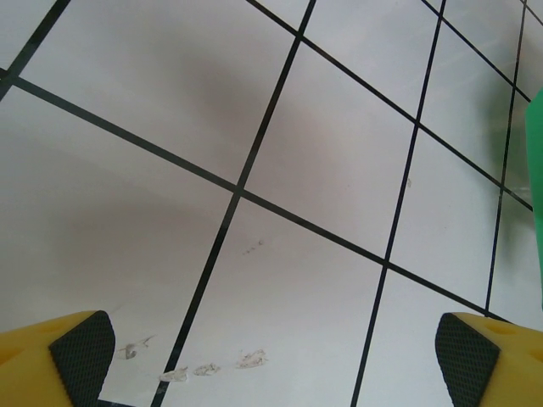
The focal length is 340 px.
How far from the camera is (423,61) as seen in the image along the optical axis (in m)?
0.239

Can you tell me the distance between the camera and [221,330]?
148 mm

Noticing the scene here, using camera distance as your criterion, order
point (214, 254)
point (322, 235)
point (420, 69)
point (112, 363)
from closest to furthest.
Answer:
1. point (112, 363)
2. point (214, 254)
3. point (322, 235)
4. point (420, 69)

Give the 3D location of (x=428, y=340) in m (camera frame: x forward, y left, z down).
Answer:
(0.204, -0.097, 0.083)

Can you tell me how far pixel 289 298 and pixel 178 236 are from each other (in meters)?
0.062

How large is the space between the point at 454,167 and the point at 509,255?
3.35 inches

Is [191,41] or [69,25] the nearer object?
[69,25]

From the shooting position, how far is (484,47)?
0.278 meters

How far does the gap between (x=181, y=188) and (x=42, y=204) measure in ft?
0.173

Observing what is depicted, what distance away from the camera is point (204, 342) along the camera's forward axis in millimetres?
144

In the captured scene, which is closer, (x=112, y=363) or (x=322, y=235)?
(x=112, y=363)

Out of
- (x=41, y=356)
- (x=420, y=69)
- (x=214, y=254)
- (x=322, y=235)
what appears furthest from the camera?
(x=420, y=69)

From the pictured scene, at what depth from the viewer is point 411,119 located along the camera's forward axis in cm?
22.5

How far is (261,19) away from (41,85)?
113mm

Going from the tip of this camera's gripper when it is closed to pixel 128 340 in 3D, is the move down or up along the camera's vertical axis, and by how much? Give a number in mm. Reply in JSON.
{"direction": "down", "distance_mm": 19}

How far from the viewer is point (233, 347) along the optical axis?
0.150 meters

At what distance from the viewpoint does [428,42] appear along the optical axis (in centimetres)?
24.5

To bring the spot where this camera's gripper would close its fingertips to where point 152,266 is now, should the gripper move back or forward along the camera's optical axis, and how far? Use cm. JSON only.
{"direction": "forward", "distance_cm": 4.5}

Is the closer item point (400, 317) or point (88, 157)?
point (88, 157)

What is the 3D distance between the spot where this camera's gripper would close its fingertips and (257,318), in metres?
0.066

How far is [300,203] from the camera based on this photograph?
176 mm

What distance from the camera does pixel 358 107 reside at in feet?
0.670

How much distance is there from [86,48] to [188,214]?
0.267 ft

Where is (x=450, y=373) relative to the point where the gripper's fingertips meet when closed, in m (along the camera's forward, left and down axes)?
(-0.007, -0.045, 0.010)

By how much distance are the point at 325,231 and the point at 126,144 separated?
0.348ft

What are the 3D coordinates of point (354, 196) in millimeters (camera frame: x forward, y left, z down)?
(193, -48, -5)

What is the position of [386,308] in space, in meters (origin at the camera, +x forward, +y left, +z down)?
(0.192, -0.067, 0.059)
